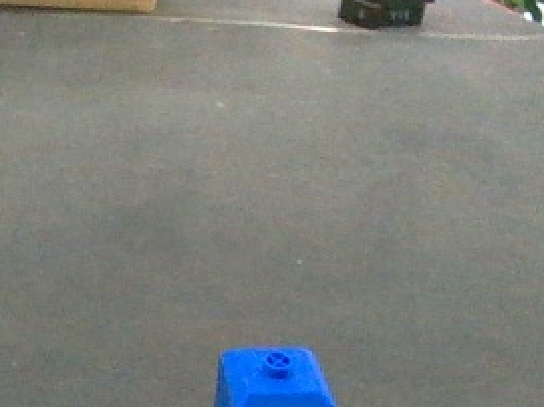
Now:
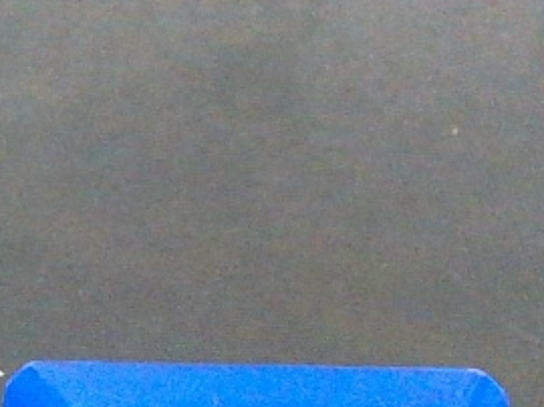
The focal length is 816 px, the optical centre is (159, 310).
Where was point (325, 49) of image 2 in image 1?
[199, 210]
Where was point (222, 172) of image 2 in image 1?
[123, 286]
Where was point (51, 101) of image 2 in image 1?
out of view
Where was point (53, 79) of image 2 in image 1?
out of view
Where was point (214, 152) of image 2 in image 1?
[116, 273]
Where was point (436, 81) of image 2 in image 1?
[284, 231]
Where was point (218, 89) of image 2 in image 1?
[117, 234]
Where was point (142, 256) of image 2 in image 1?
[62, 339]
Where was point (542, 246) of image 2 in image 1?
[368, 332]
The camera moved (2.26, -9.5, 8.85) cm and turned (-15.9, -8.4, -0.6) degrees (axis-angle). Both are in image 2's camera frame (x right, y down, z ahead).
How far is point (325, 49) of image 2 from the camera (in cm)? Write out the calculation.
Same point in image 1: (199, 210)
Lens distortion: small
With the camera's turn undone = (199, 210) rotated by (15.9, 8.4, 0.6) degrees = (332, -38)
Shift in y = -38 - 49 = -87 px
Pixels from centre = -38 - 310 = -348 px
Depth = (focal length * move down - pixels from centre * move ahead) / shift = (816 * (-9.5) - (-348) * 8.85) / (-87) = (-7752 - (-3079.8)) / (-87) = -4672.2 / (-87) = 53.7 cm
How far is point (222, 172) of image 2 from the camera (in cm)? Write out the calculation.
Same point in image 1: (123, 286)
Lens distortion: small
With the camera's turn undone = (123, 286) rotated by (15.9, 8.4, 0.6) degrees = (246, 51)
Shift in y = 51 - 172 = -121 px
Pixels from centre = 51 - 310 = -259 px
Depth = (focal length * move down - pixels from centre * move ahead) / shift = (816 * (-9.5) - (-259) * 8.85) / (-121) = (-7752 - (-2292.15)) / (-121) = -5459.85 / (-121) = 45.1 cm
